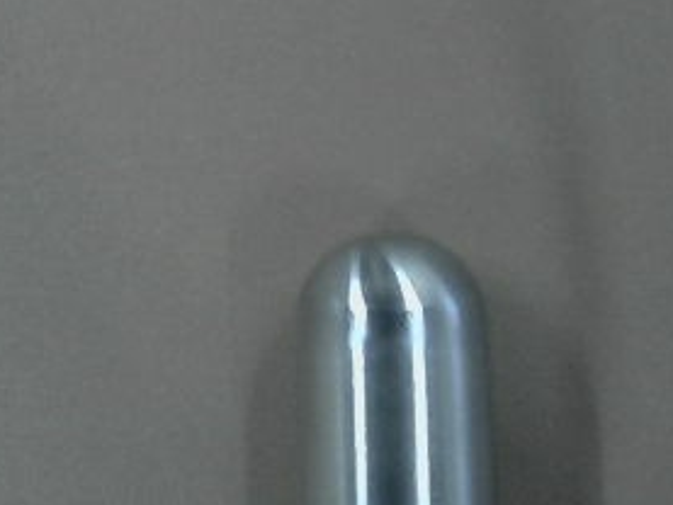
the spot at pixel (496, 389) camera distance: 15.6 centimeters
the spot at pixel (25, 389) observed depth: 16.3 centimeters
depth to the spot at pixel (185, 93): 15.7 centimeters
estimated depth of the spot at pixel (23, 27): 15.9 centimeters
spatial distance the spot at pixel (496, 389) to the spot at pixel (25, 389): 6.7 centimeters
